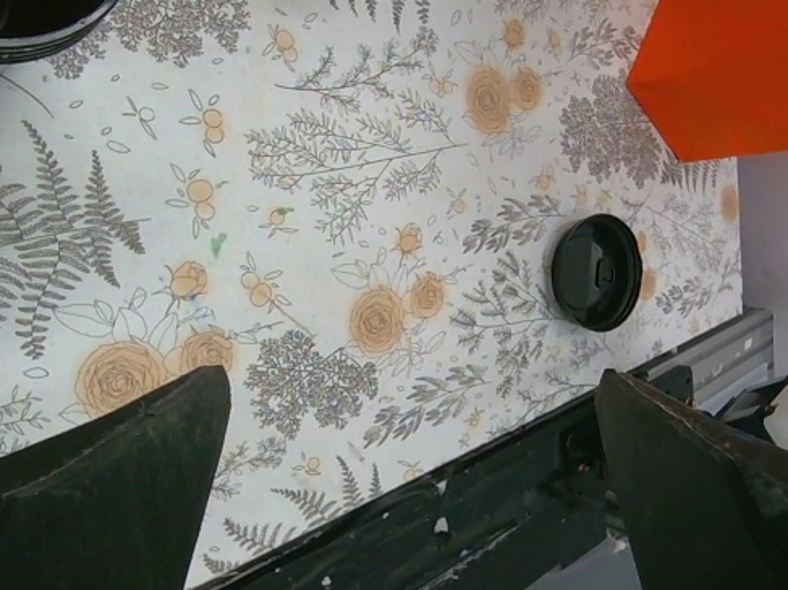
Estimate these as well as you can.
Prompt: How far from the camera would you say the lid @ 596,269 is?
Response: Approx. 0.508 m

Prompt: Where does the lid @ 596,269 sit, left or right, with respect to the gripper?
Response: Right

